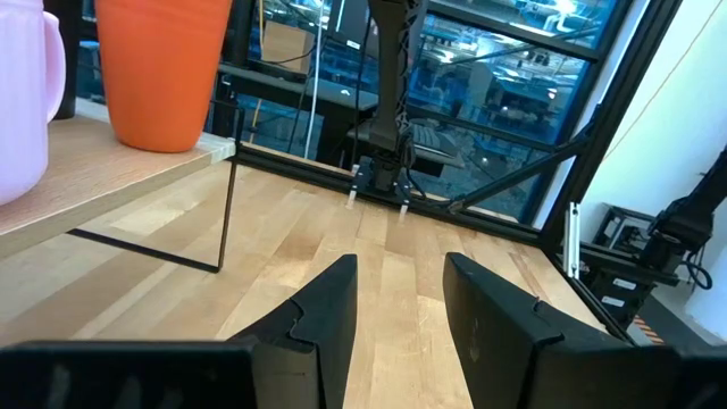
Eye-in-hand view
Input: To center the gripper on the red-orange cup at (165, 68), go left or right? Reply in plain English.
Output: Relative to the end effector, the red-orange cup at (165, 68) falls on the left.
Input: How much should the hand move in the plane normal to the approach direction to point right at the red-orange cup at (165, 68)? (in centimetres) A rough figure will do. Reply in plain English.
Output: In the tool frame, pointing the fingers straight at the red-orange cup at (165, 68) calls for a shift of 14 centimetres to the left and 6 centimetres up.
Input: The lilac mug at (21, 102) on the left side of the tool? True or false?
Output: True
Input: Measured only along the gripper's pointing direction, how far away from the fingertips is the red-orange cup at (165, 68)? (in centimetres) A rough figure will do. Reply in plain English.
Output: The remaining forward travel before the fingers are even with the red-orange cup at (165, 68) is 16 centimetres.
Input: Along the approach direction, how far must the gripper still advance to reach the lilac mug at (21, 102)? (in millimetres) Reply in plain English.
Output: The fingertips would draw even with the lilac mug at (21, 102) after a forward move of 50 millimetres.
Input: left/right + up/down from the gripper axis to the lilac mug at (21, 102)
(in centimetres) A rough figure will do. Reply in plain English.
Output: The sideways and vertical offset from the gripper's axis to the lilac mug at (21, 102) is 14 centimetres to the left and 5 centimetres up.
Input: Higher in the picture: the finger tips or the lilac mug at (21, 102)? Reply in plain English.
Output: The lilac mug at (21, 102) is higher in the picture.
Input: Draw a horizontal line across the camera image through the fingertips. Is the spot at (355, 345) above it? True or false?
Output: False.
